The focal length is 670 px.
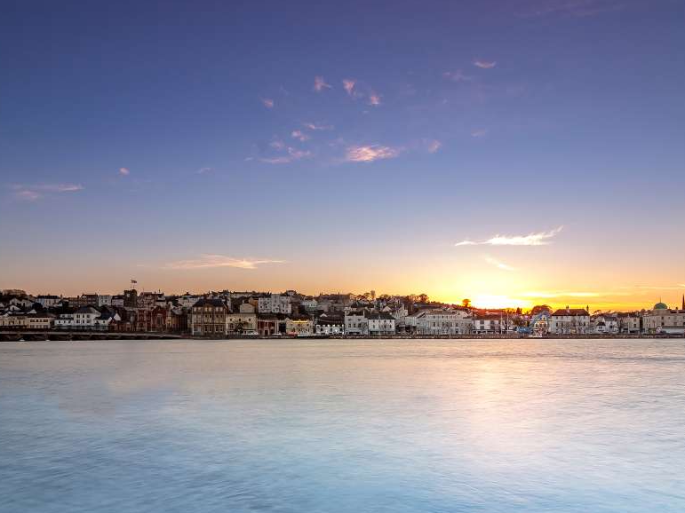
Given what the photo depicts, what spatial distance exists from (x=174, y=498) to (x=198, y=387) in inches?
804

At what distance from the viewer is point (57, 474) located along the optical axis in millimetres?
13508

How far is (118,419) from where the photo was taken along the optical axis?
21.2 metres

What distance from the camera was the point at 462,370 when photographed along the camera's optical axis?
43.7 m

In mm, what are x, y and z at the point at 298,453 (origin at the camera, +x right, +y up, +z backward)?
(-1027, -4574, -15493)

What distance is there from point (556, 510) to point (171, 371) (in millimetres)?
35083

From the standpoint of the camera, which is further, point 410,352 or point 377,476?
point 410,352

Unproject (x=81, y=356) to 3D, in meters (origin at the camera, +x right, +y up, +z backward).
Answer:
(-25.36, -9.74, -64.93)

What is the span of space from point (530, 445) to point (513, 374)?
23.9 metres

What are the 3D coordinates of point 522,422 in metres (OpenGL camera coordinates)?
(5.52, -5.11, -20.60)

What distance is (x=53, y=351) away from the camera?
251 ft

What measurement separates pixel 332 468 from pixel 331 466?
18 cm

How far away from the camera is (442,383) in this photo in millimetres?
33732

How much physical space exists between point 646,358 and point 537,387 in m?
35.3

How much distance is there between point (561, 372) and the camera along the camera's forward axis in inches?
1662

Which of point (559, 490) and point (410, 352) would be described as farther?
point (410, 352)

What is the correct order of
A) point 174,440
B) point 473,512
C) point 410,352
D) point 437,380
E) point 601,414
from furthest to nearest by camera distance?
point 410,352 → point 437,380 → point 601,414 → point 174,440 → point 473,512

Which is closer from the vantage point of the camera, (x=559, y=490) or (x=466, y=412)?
(x=559, y=490)

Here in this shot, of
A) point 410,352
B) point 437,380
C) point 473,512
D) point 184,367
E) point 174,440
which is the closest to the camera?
point 473,512

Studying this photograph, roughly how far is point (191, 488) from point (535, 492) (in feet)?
20.6

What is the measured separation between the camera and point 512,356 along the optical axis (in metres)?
66.3

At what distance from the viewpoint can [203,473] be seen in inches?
536

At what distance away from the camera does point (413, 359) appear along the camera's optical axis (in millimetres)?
58241
